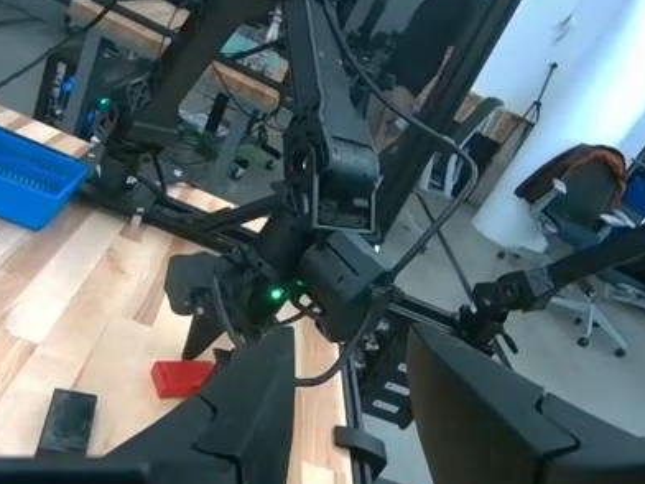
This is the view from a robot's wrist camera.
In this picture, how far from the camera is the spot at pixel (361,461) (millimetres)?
552
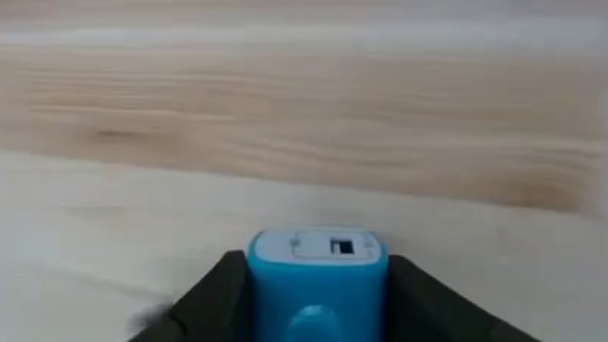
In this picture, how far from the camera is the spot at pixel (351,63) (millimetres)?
127
